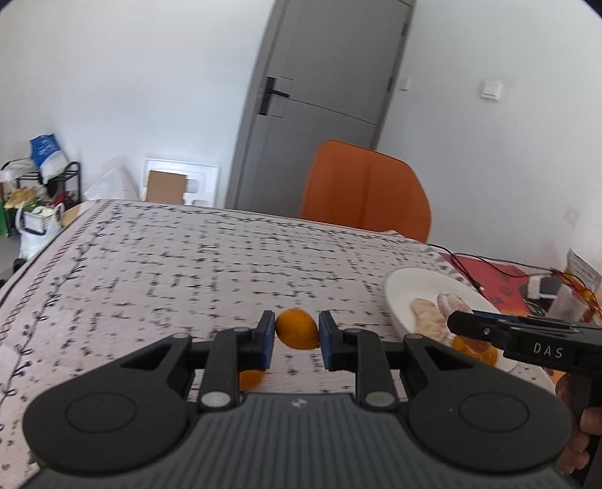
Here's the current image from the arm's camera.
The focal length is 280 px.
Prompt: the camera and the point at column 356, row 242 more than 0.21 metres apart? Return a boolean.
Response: True

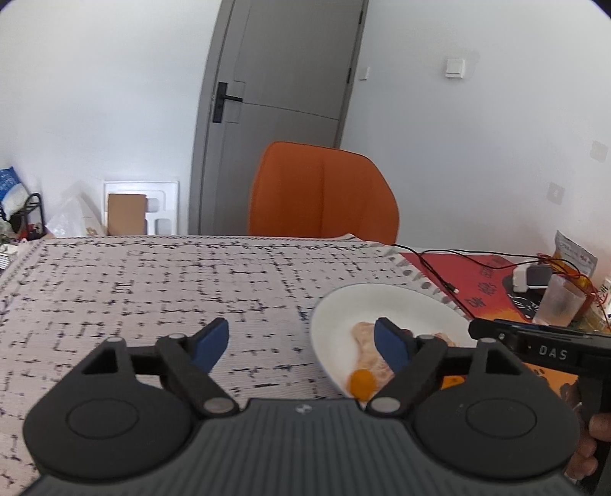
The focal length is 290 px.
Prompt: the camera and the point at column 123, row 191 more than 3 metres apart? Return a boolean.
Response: False

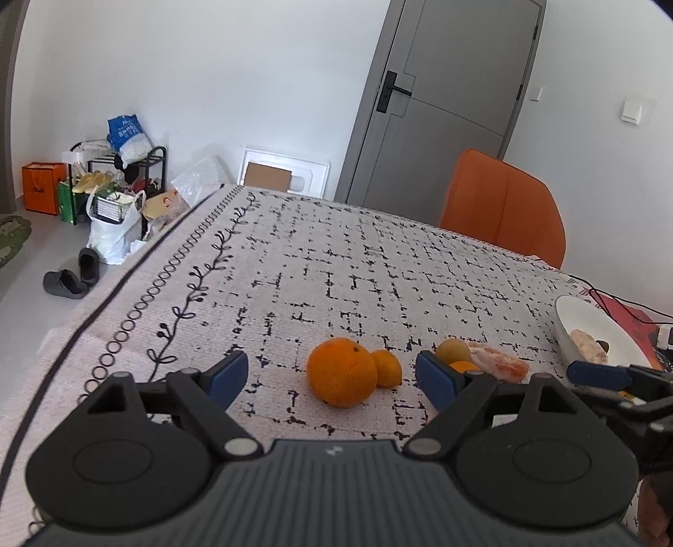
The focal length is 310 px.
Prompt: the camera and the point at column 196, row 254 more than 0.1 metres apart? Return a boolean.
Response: True

